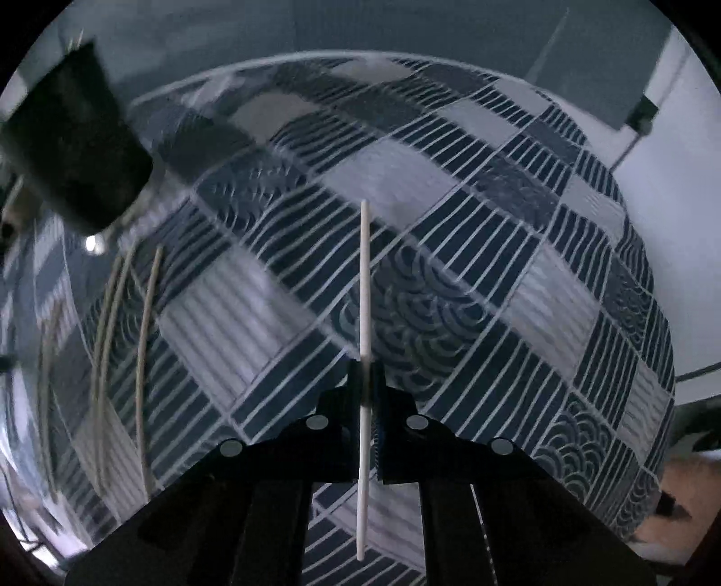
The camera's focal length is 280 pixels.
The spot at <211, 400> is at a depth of 129 mm.
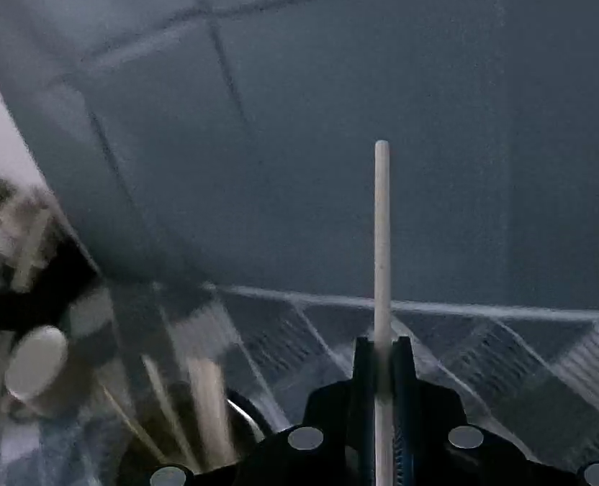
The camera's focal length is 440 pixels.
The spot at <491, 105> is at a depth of 269 mm.
